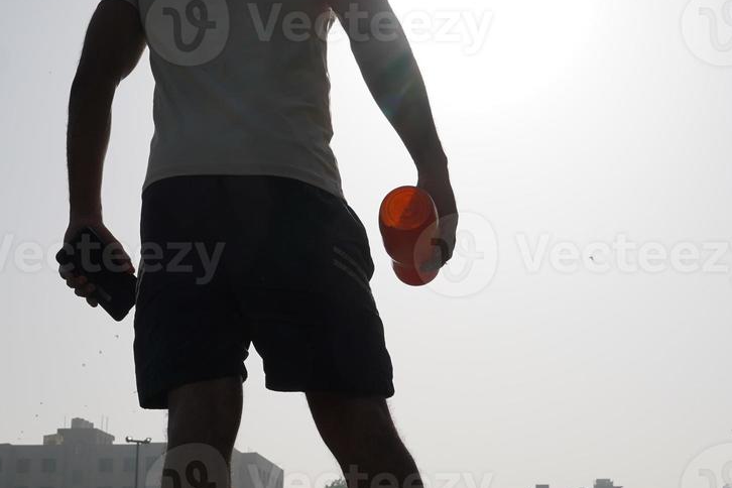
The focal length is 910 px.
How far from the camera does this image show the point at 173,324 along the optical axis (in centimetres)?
230

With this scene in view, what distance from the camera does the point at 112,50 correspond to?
9.34 ft

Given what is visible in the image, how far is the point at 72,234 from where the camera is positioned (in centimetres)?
263

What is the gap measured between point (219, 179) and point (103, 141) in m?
0.56

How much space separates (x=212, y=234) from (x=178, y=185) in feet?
0.64

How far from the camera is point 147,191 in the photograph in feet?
8.28

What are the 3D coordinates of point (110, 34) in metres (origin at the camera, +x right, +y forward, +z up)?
(-0.82, 2.86, 0.67)

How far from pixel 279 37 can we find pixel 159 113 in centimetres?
42

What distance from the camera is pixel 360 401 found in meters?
2.35

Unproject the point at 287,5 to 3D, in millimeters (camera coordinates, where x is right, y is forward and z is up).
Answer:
(-241, 2734, 712)

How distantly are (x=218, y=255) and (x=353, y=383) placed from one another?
48 cm

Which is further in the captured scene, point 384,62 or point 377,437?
point 384,62

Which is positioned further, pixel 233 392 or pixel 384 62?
pixel 384 62

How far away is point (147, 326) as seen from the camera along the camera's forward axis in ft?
7.75

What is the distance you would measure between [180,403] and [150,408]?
0.18 m

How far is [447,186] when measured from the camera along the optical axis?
269 centimetres

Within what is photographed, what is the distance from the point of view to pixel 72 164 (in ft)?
8.98

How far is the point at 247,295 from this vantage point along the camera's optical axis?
231 centimetres

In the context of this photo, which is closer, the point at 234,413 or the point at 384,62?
the point at 234,413

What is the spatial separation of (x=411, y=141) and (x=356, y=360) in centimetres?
74

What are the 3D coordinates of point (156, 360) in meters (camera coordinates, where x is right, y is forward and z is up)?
(-0.55, 2.32, -0.30)
